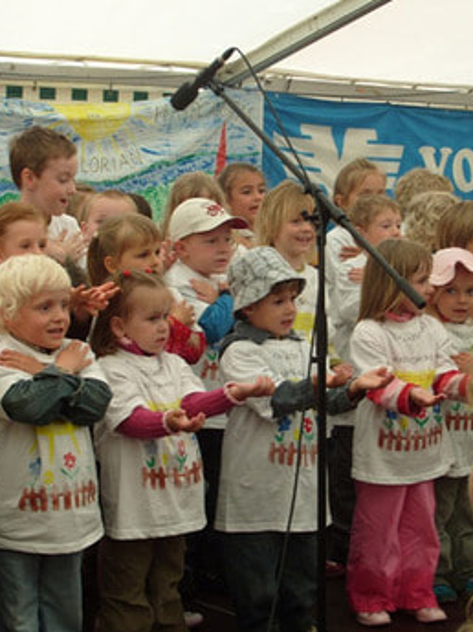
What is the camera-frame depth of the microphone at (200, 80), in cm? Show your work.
Opposite edges: (172, 108), (236, 47)
True size across the view ≈ 31.3 cm
Apparent size = √((236 − 172)² + (108 − 47)²) = 88 px
Focal length ≈ 1000 px
Distance = focal length × true size ÷ apparent size = 1000 × 31.3 ÷ 88 = 355.7 cm
